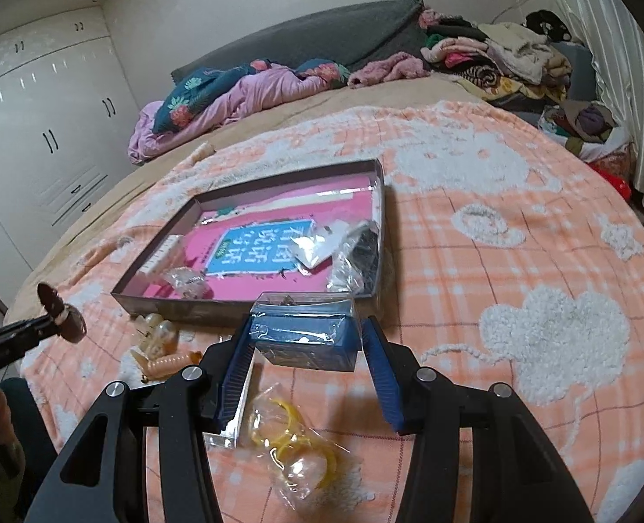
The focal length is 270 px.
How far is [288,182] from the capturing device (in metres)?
0.370

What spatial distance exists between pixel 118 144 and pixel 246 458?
2.967 m

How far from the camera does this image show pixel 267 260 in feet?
0.913

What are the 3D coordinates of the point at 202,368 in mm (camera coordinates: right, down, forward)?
(-37, 34, 73)

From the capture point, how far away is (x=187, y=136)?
4.407 ft

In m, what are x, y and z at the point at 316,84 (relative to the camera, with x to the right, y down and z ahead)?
(-0.020, -0.974, 1.262)

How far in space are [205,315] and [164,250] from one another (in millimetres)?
127

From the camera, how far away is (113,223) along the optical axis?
0.636 metres

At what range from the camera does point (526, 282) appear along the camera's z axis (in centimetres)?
17.1

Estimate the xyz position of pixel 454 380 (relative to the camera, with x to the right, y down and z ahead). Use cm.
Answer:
(8.4, 7.5, 14.3)

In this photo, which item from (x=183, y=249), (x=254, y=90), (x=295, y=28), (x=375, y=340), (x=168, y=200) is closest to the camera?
(x=375, y=340)

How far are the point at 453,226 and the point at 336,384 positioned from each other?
7.19 inches

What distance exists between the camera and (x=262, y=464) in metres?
0.136

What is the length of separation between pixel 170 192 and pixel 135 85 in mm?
2669

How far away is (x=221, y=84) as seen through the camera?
127.2 centimetres

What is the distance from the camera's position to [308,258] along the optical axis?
0.253 metres

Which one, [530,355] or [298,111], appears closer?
[530,355]

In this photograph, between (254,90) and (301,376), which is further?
(254,90)

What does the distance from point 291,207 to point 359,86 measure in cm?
114.5

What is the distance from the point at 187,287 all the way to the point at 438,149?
0.420 metres

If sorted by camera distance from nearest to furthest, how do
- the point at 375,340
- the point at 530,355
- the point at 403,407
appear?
the point at 403,407 → the point at 375,340 → the point at 530,355

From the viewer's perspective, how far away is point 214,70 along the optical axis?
135.0 centimetres

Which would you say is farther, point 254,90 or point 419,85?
point 254,90
